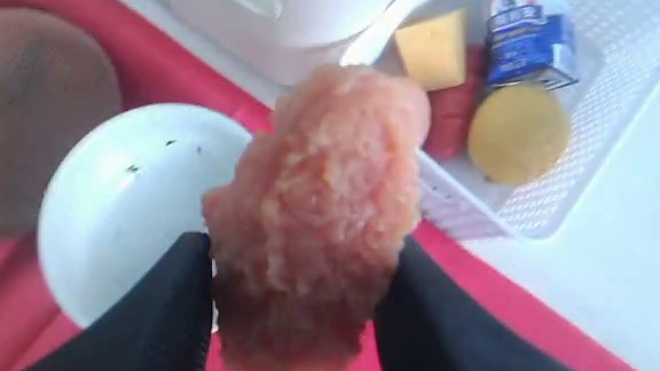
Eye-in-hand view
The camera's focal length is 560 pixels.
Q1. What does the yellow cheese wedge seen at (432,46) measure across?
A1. 1.6 inches

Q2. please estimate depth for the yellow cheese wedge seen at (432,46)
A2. 14.2 inches

